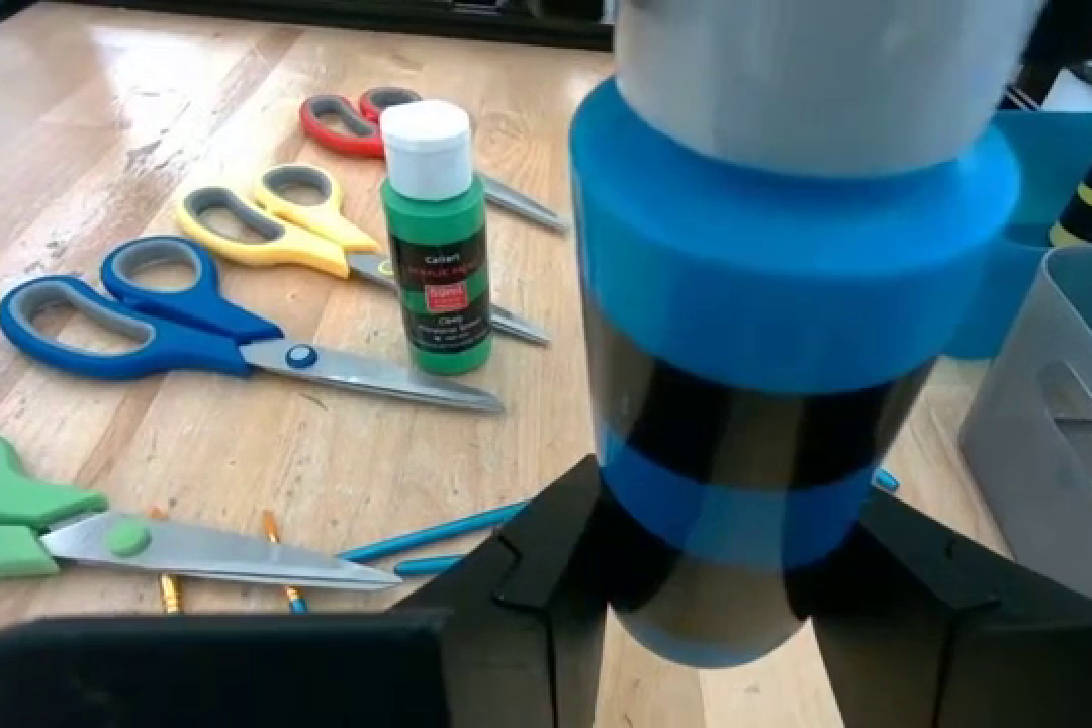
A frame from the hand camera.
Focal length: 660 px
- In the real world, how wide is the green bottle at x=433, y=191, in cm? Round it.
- 3 cm
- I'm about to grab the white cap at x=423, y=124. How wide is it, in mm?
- 26 mm
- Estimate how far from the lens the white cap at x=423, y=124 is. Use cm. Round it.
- 20 cm
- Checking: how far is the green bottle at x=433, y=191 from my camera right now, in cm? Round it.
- 21 cm
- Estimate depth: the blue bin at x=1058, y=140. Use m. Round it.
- 0.36 m
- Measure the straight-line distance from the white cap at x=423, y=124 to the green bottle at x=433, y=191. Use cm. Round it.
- 2 cm
